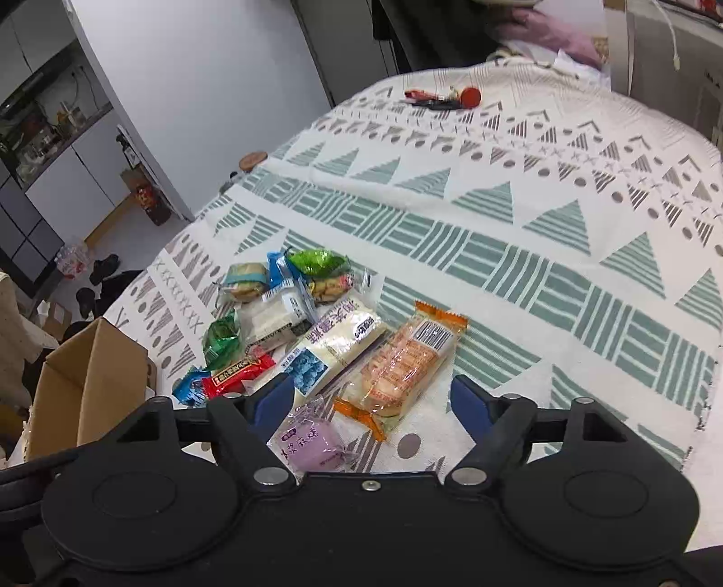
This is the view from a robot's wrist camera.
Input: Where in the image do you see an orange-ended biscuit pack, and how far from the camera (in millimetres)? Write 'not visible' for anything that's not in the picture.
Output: column 407, row 366, 218 mm
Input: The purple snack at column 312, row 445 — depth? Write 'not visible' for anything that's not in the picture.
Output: 205 mm
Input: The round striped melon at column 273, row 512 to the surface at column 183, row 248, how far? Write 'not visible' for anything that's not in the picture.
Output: not visible
